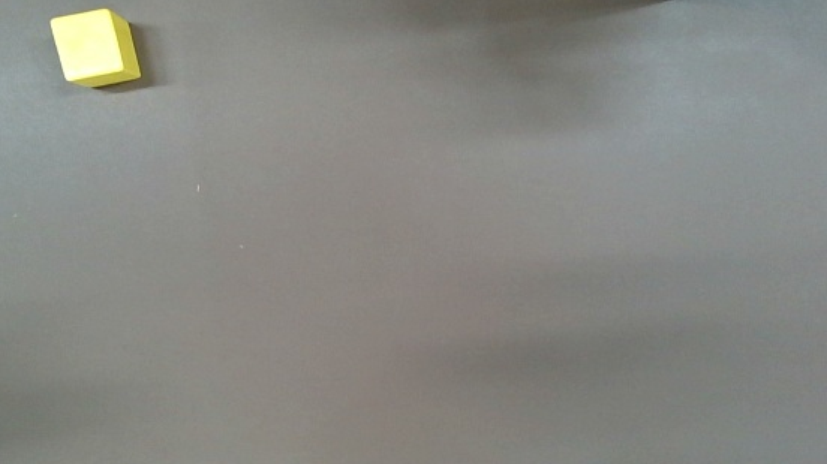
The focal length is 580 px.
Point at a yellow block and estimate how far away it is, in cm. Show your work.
Location: (93, 39)
Edge pixels: (87, 13), (103, 84)
Size in the image = √((103 - 87)² + (84 - 13)²) = 73 px
Actual size ≈ 5.6 cm
Depth = focal length × actual size / size in the image = 580 × 5.6 / 73 = 44.5 cm
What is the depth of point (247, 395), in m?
0.587
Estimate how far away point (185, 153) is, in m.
0.536
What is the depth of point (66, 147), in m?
0.530
